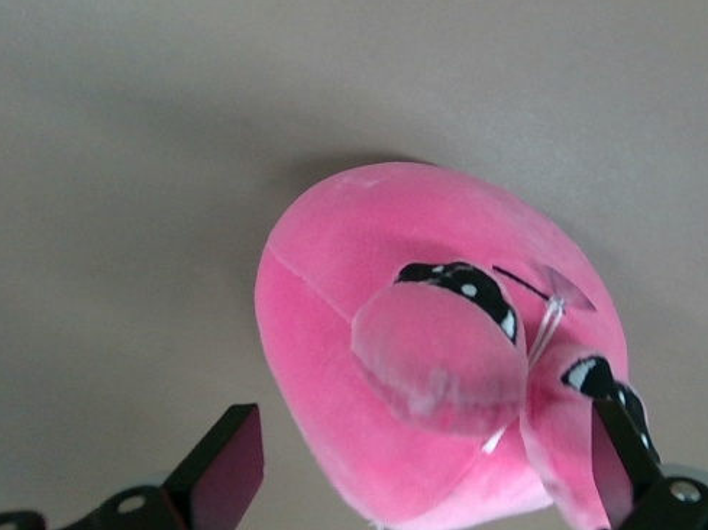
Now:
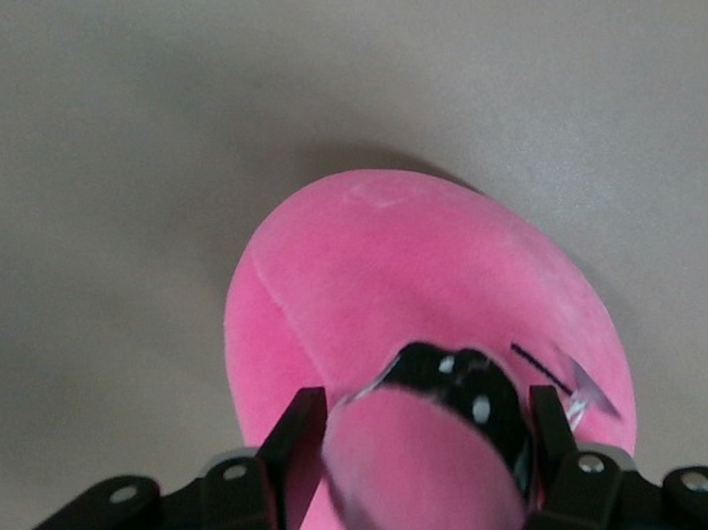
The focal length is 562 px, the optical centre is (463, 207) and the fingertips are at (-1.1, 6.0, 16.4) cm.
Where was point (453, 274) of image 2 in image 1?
[435, 220]
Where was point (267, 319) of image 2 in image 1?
[291, 290]
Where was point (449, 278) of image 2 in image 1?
[432, 224]
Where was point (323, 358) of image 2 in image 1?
[341, 303]
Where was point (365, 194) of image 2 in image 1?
[354, 180]
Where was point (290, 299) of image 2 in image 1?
[307, 267]
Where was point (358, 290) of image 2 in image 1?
[360, 246]
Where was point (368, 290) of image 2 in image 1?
[368, 244]
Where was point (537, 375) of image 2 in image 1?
[519, 288]
